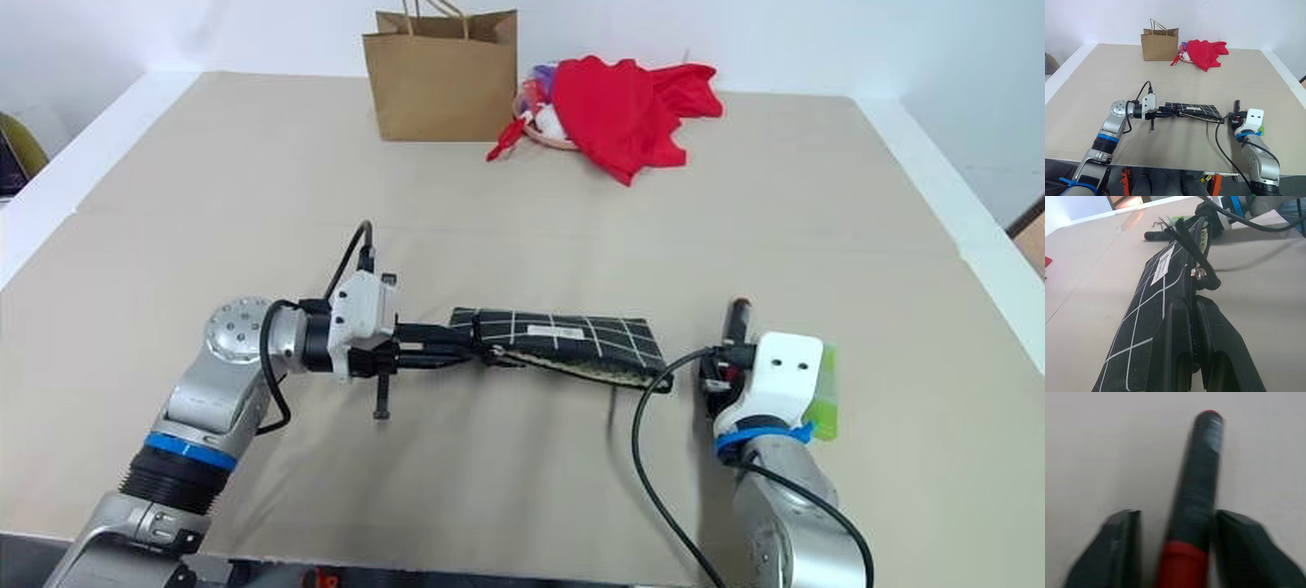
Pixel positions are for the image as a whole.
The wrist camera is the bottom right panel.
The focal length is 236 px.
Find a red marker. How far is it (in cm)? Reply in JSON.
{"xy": [1194, 518], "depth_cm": 8.7}
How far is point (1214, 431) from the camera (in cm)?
11.6
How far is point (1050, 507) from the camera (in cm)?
11.1
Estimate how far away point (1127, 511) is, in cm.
8.7
